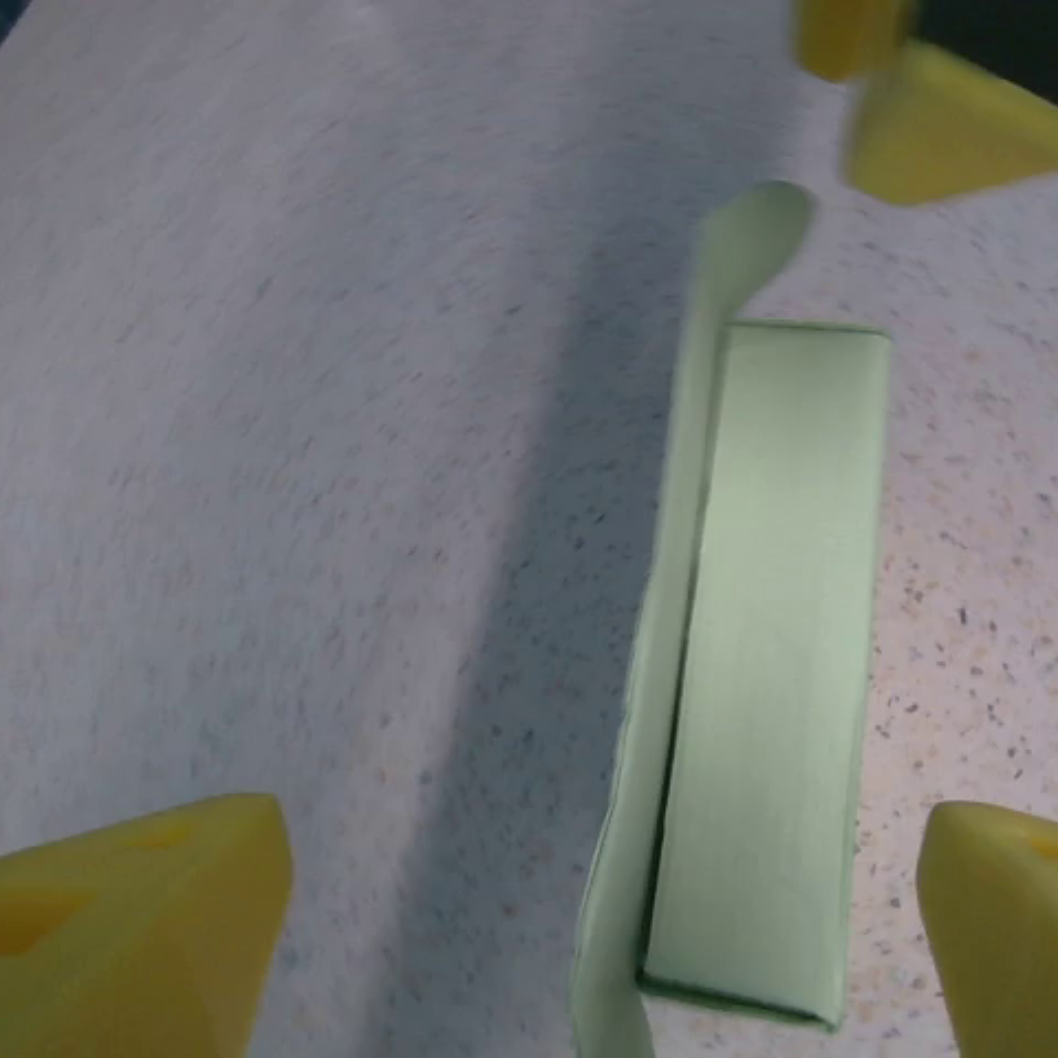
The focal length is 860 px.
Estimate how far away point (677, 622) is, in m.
0.178
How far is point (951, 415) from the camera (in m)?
0.296
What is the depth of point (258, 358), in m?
0.383
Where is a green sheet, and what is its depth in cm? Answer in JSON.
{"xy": [719, 913], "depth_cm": 15.7}
